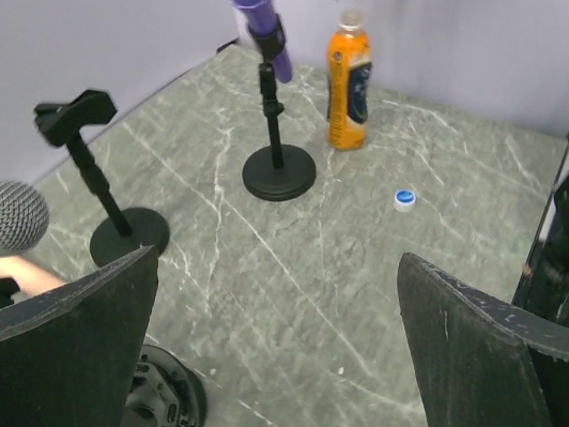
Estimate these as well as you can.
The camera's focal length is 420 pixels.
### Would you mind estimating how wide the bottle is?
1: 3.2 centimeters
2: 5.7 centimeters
2

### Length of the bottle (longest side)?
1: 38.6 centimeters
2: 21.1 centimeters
2

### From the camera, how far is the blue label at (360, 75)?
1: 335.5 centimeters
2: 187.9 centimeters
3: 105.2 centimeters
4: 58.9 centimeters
4

